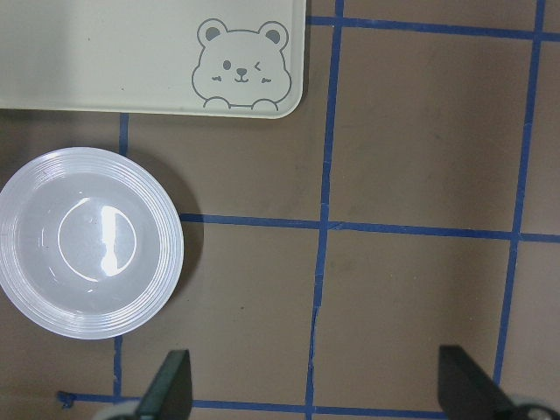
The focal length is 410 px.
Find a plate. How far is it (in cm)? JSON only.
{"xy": [92, 232], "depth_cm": 48.8}
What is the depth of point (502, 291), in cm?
50.9
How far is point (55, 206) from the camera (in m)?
0.47
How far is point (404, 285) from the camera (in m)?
0.51
